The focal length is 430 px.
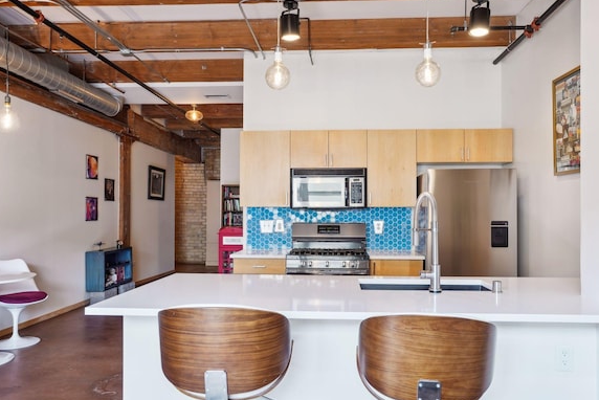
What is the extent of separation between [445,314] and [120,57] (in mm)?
5022

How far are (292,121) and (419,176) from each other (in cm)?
147

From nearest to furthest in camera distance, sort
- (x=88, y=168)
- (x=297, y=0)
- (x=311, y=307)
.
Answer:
(x=311, y=307) < (x=297, y=0) < (x=88, y=168)

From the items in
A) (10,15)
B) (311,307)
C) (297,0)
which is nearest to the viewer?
(311,307)

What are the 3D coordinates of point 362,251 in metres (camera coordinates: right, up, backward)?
(0.65, -0.53, -4.35)

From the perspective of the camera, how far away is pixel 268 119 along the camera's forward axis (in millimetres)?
4663

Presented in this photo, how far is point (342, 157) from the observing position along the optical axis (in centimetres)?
433

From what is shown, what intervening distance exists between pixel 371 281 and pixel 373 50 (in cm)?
298

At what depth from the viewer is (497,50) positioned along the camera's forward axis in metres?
4.49

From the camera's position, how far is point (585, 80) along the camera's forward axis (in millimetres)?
2050

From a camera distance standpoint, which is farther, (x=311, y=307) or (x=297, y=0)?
(x=297, y=0)

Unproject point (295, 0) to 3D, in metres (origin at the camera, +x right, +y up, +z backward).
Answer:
(-0.02, 1.41, -3.05)

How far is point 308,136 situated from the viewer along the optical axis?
171 inches

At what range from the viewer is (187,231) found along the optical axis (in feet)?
37.7

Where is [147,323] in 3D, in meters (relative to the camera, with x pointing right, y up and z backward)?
(-0.74, -0.60, -2.10)

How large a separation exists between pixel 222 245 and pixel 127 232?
1.74m

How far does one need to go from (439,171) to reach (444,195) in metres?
0.22

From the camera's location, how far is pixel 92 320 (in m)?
5.21

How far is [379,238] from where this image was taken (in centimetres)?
461

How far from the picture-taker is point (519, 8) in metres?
3.99

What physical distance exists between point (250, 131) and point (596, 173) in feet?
10.5

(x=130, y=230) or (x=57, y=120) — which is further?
(x=130, y=230)
